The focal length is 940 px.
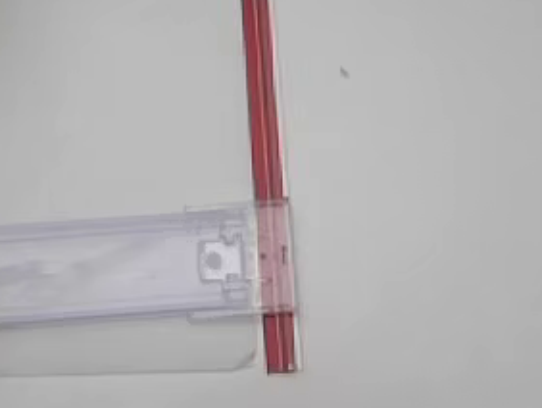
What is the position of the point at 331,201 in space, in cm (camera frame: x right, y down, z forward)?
(2.1, -0.1, 32.2)

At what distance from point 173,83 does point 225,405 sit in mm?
113

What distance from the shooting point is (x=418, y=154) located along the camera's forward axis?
325 mm

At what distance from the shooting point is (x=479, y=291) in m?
0.313

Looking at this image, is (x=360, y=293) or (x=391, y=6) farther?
(x=391, y=6)

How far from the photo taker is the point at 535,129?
0.326 meters

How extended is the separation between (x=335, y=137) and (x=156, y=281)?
0.260 feet

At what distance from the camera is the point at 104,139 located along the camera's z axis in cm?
32.9

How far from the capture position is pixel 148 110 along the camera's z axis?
331 mm

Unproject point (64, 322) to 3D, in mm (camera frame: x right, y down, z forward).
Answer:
(-68, 39, 313)

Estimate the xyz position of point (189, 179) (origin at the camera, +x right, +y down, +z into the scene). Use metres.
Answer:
(-0.028, -0.008, 0.325)

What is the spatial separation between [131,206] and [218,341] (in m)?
0.055

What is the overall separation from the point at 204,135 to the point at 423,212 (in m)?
0.081

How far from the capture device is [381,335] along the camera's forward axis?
1.018 feet

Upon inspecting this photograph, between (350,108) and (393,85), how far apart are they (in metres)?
0.017

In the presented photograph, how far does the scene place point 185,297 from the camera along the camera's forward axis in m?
0.314

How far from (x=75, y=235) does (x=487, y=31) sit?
6.37 inches

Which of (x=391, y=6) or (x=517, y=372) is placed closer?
(x=517, y=372)

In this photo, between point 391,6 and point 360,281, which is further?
point 391,6

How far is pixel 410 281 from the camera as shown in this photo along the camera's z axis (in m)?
0.314

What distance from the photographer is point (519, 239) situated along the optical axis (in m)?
0.317
